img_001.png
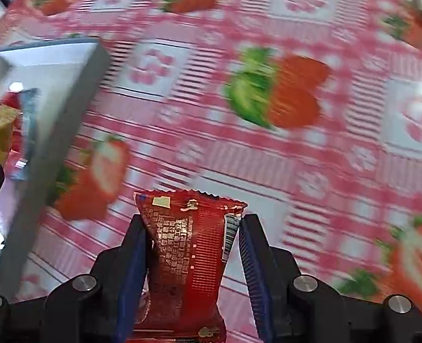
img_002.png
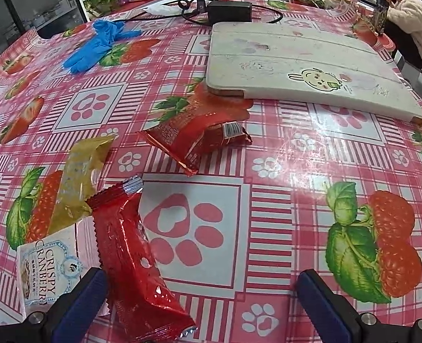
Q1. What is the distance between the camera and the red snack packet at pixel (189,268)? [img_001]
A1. about 10.9 centimeters

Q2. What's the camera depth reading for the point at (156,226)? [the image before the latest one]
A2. about 10.8 centimeters

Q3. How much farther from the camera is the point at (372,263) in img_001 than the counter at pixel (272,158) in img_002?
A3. 2.7 centimeters

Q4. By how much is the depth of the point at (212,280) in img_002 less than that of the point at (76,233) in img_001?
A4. 13.1 centimeters

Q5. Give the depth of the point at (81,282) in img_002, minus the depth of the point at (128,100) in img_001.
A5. -20.5 centimeters

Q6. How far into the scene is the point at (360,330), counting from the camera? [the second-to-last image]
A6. about 6.9 centimeters

